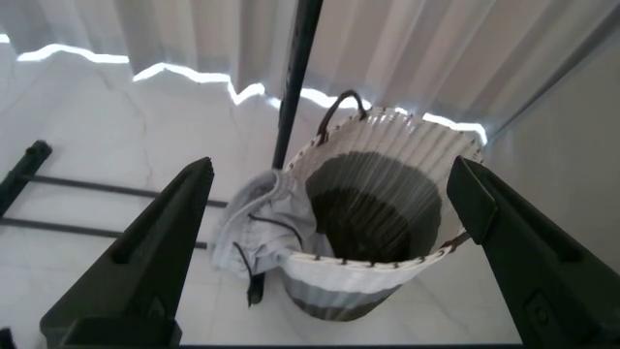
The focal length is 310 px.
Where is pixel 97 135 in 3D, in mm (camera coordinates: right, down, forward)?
(-702, -132, 1044)

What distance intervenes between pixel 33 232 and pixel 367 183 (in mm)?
905

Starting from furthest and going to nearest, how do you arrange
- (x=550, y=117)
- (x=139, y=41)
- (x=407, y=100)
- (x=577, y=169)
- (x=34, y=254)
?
(x=407, y=100) > (x=139, y=41) > (x=550, y=117) > (x=577, y=169) > (x=34, y=254)

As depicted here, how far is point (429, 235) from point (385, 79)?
0.75 m

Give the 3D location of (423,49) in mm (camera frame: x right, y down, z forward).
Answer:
(434, -463, 1158)

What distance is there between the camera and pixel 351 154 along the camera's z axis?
0.80m

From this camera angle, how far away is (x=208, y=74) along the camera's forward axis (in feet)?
4.22

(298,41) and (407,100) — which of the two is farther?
(407,100)

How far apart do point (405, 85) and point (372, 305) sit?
3.031 ft

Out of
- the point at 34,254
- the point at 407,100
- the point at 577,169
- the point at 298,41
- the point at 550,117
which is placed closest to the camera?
the point at 298,41

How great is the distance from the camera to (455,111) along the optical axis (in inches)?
55.59

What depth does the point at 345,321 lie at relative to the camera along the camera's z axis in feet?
2.61

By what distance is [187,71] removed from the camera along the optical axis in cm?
128.0

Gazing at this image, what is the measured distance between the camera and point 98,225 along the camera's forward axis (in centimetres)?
86.7

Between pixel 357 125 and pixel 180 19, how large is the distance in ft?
2.77

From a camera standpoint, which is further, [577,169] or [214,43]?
[214,43]

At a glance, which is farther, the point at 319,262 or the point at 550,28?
the point at 550,28

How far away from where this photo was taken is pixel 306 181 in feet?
2.37

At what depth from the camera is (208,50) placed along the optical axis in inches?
48.01

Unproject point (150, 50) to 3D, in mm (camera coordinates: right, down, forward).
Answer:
(-603, -478, 1204)

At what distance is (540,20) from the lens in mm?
1057

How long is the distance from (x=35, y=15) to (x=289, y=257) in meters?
1.36

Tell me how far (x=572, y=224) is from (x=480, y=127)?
0.66 meters
